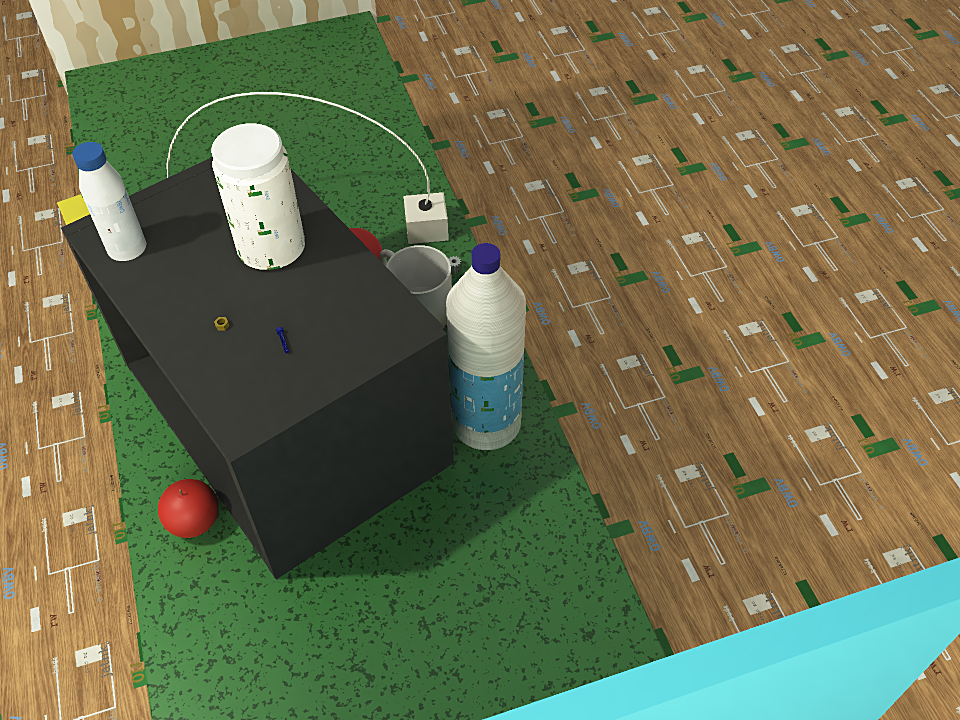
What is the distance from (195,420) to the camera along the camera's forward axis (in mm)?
1278

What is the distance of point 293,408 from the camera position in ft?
3.269

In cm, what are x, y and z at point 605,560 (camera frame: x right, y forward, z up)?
(14.6, 117.4, -23.3)

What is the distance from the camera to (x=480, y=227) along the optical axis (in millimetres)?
2704

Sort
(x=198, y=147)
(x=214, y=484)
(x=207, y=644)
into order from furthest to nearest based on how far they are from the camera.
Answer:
(x=198, y=147) > (x=214, y=484) > (x=207, y=644)

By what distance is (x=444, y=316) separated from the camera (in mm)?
1374

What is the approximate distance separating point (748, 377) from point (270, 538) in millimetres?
1569

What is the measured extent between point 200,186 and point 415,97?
76.49 inches

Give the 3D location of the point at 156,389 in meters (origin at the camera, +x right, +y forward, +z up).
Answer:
(-0.419, 1.308, -0.038)

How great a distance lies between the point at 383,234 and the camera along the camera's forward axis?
1497mm

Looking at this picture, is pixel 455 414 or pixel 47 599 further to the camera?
pixel 47 599

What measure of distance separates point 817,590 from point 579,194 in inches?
48.85

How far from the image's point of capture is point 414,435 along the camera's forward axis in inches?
45.18

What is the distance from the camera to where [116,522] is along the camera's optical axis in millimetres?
2174

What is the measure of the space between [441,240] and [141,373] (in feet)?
1.514

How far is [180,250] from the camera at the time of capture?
112.8cm

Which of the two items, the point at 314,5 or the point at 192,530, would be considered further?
the point at 314,5
